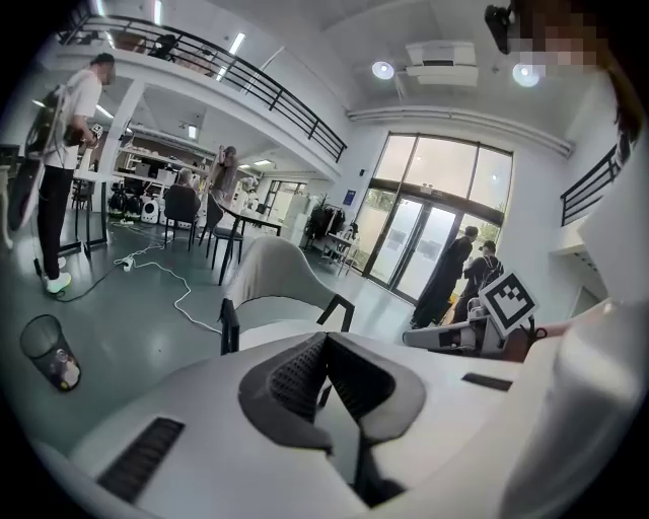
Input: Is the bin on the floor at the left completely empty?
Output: No, there is some rubbish in the bottom of it.
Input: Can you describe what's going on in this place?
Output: This is a bright, high-ceilinged workspace with a shiny floor, seen through a wide fisheye lens. Several people are standing or sitting around the room, some near tables and two by the tall glass doors. A pale surface with dark gripper parts fills the foreground, and a railed upper level runs overhead.
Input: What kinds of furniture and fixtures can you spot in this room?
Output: There are chairs, tables, shelves, a waste bin, glass doors, ceiling lights and a railed upper level.
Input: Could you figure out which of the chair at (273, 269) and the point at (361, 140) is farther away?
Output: point at (361, 140)
